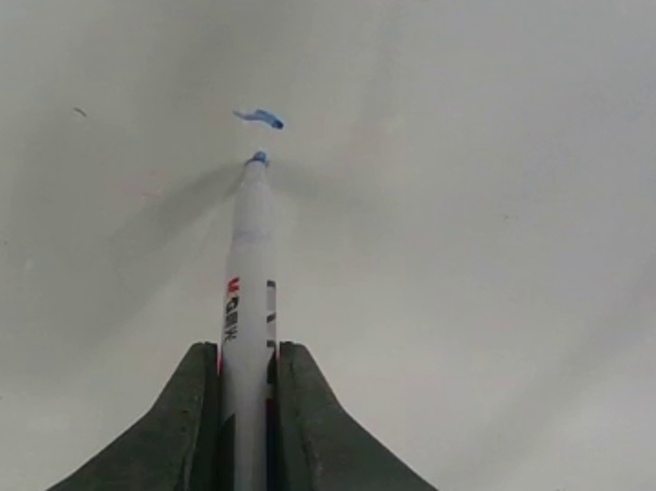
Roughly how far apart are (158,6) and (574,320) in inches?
5.31

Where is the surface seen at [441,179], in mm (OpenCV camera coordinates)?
(25, -15, 185)

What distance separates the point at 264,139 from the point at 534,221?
0.07 metres

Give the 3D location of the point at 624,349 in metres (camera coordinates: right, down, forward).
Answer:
(0.081, 0.029, 0.225)

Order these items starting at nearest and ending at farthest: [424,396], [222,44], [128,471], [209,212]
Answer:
[128,471] < [222,44] < [209,212] < [424,396]

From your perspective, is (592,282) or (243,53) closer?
(243,53)

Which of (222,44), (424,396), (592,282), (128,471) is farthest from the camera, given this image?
(424,396)

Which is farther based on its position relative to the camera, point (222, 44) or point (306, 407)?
point (222, 44)

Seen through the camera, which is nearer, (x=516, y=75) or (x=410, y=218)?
(x=516, y=75)

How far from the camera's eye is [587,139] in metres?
0.18

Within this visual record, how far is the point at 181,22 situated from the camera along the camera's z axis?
156mm

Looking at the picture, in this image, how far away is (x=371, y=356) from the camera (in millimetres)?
220

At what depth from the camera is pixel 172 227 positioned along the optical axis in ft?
0.61

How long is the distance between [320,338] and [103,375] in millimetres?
62

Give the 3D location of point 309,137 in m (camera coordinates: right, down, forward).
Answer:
(-0.005, -0.024, 0.175)

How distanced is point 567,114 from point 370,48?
0.153 feet

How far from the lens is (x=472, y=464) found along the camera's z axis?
0.25 meters

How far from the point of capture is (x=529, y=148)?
0.596 feet

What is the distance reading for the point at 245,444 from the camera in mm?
100

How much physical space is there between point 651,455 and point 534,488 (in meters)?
0.04

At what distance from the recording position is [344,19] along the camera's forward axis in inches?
6.24

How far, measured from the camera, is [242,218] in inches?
6.37
